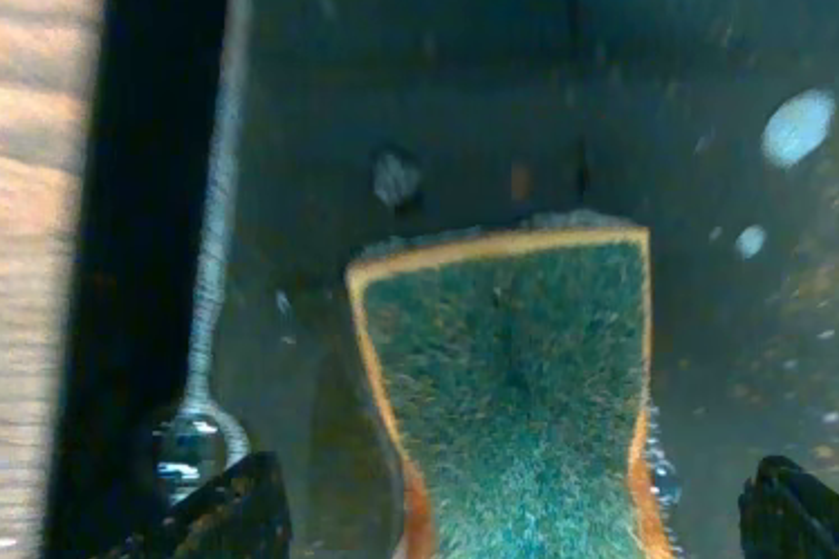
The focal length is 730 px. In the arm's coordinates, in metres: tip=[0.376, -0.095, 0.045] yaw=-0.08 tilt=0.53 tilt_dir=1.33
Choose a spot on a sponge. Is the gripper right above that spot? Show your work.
Sponge: at (499, 315)
Spot straight below the gripper: (496, 448)
Error right in the picture ≈ 0.000 m
Error up in the picture ≈ 0.023 m
Picture right, in the arm's axes = (cos(yaw), sin(yaw)) = (cos(-0.08), sin(-0.08)) = (0.997, -0.080)
Picture up, in the arm's axes = (-sin(yaw), cos(yaw)) = (0.080, 0.997)
Move = error right * picture right + error up * picture up = 0.000 * (0.997, -0.080) + 0.023 * (0.080, 0.997) = (0.002, 0.023) m
Target = tip + move = (0.376, -0.095) + (0.002, 0.023) = (0.378, -0.072) m
Distance to move = sqrt(0.002^2 + 0.023^2) = 0.023 m
Lined up (within 0.02 m)? 0.023 >= 0.02, so no
